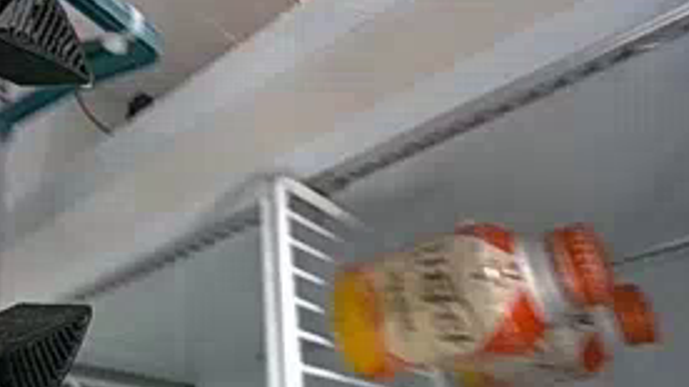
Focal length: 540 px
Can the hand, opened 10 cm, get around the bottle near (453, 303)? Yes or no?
yes

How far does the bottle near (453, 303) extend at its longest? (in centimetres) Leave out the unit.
12.8

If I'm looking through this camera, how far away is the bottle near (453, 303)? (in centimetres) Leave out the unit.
24.8

